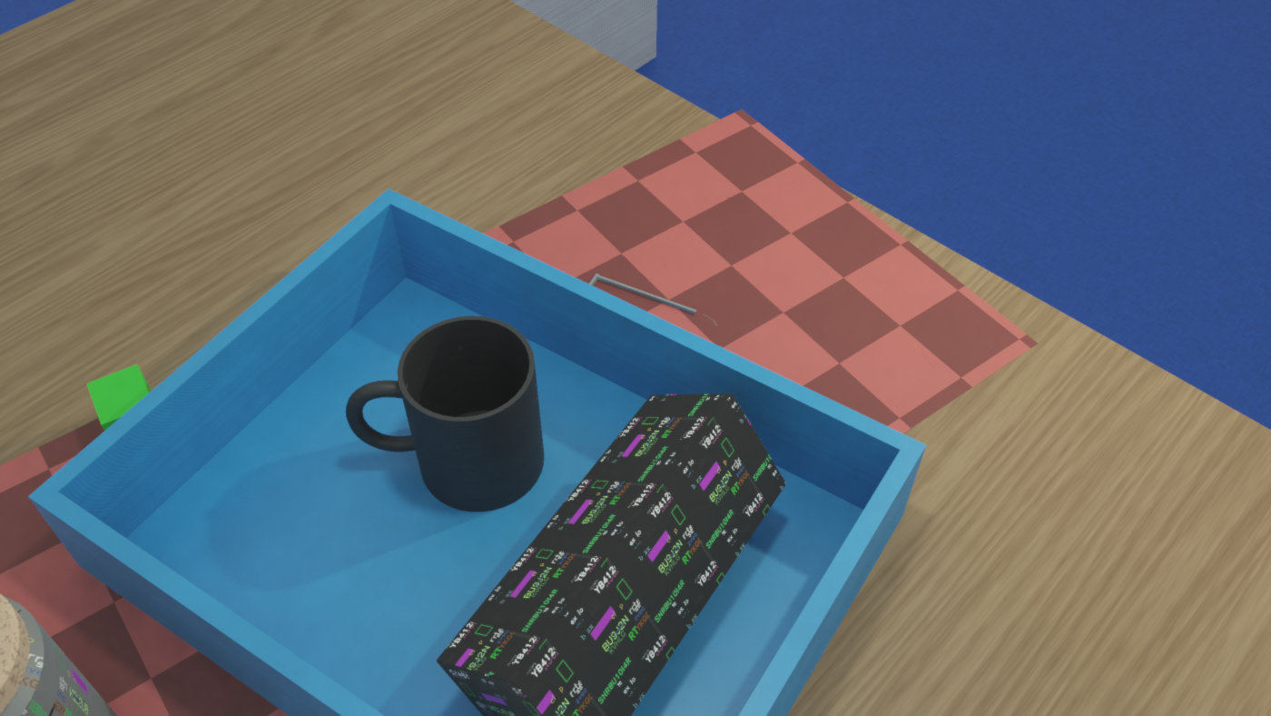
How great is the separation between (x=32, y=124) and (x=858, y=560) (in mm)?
773

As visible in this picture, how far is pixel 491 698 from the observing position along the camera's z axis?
57.1cm

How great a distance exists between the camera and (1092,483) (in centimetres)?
72.5

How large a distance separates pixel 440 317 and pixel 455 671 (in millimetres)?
304

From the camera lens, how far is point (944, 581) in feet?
2.234

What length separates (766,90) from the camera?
2.378 m

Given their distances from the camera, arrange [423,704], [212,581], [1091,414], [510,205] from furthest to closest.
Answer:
[510,205]
[1091,414]
[212,581]
[423,704]

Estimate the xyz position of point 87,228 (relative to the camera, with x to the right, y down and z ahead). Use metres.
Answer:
(-0.418, -0.099, 0.874)

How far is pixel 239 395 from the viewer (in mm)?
730

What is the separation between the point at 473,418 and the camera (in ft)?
2.092

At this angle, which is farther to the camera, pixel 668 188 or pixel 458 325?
pixel 668 188

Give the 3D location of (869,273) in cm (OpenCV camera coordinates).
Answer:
(17.2, -6.2, 84.4)

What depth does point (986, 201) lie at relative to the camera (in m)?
2.160

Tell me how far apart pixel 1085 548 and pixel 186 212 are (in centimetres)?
68.7

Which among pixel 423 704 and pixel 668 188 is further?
pixel 668 188

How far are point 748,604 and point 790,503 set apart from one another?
0.248 ft

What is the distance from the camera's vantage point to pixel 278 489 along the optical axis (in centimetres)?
71.8
